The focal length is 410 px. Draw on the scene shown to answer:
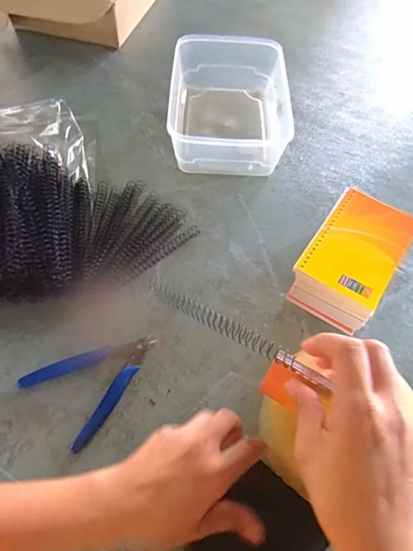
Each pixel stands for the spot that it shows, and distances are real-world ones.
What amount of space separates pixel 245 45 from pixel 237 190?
25.2cm

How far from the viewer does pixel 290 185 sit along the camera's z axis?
55.6cm

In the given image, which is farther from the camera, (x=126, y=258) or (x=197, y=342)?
(x=126, y=258)

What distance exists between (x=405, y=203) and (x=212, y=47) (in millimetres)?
369

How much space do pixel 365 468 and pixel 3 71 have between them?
30.12 inches

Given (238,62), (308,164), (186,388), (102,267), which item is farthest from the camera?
(238,62)

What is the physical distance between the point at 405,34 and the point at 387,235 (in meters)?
0.642

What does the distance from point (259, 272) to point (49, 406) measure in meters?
0.261

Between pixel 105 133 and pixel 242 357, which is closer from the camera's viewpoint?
pixel 242 357

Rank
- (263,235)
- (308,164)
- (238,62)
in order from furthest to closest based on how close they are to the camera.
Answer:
1. (238,62)
2. (308,164)
3. (263,235)

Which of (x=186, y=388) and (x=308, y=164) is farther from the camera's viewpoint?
(x=308, y=164)

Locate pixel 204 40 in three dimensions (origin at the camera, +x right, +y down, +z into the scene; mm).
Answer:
(-3, -354, 620)

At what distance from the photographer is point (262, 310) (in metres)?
0.450

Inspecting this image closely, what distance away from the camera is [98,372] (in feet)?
1.319

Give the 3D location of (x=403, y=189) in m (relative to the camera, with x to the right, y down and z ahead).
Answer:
(0.274, -0.119, 0.571)

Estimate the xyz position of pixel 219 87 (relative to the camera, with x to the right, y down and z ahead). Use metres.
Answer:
(0.022, -0.307, 0.671)

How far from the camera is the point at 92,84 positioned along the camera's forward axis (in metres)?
0.669

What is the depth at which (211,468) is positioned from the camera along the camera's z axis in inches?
11.15

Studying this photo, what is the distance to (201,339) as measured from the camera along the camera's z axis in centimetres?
42.9

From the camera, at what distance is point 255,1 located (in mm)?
868

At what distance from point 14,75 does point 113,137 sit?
0.236 meters

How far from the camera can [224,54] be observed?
636mm

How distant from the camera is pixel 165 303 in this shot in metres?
0.446
